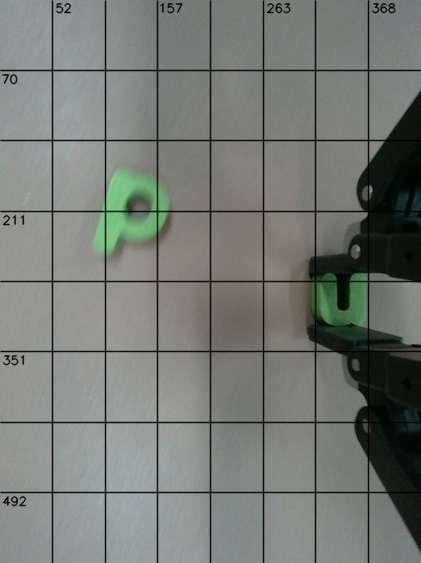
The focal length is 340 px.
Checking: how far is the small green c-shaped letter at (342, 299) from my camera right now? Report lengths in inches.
about 6.0 in
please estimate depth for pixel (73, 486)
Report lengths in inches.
about 5.4 in
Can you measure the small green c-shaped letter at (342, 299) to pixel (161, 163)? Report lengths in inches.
about 3.8 in
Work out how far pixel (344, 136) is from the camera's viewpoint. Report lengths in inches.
about 6.1 in
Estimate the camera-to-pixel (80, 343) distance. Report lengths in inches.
about 5.4 in
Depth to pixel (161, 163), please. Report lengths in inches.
about 5.5 in
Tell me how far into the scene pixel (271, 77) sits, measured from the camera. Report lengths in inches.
about 5.8 in
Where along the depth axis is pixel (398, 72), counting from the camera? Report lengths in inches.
about 6.3 in
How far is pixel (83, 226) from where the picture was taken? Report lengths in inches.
about 5.3 in
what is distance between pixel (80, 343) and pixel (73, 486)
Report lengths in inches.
about 2.3 in
